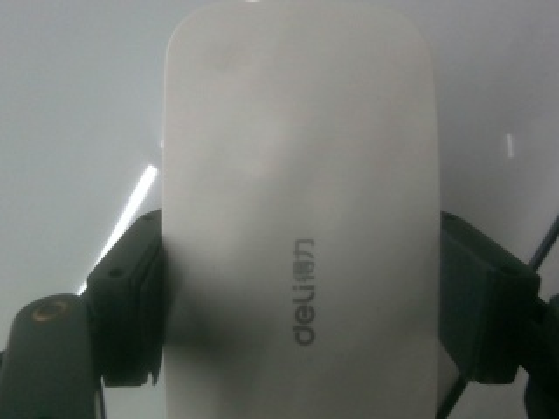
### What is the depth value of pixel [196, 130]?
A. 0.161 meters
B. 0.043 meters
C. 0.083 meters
C.

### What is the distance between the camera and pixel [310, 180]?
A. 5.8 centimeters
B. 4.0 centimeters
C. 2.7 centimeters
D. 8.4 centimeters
D.

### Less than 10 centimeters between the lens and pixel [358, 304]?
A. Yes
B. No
A.

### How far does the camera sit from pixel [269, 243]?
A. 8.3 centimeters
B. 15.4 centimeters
A.

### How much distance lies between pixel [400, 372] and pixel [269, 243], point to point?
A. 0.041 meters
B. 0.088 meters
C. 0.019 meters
A.

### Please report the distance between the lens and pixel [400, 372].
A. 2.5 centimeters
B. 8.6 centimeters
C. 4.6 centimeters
B.

